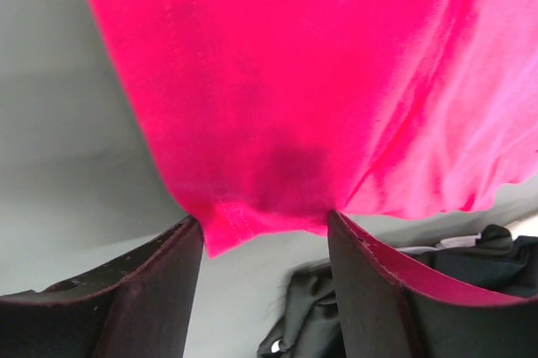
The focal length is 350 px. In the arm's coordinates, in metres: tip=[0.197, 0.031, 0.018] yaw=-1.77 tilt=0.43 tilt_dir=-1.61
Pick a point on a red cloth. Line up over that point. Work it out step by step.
Red cloth: pixel (301, 88)
Spot straight below the gripper: (261, 214)
Offset right in the image ≈ 0.016 m
Offset up in the image ≈ 0.057 m
Image right, in the arm's axes = (cos(yaw), sin(yaw)) = (cos(-1.77), sin(-1.77)) = (-0.198, -0.980)
Image up, in the arm's axes = (-sin(yaw), cos(yaw)) = (0.980, -0.198)
Move = offset right × image right + offset up × image up = 0.016 × (-0.198, -0.980) + 0.057 × (0.980, -0.198) = (0.053, -0.027) m
Target = tip + move = (0.197, 0.031) + (0.053, -0.027) = (0.250, 0.004) m
Length of the move = √(0.053² + (-0.027)²) = 0.059 m
Lined up before the move (within 0.02 m)? 0.059 ≥ 0.02, so no
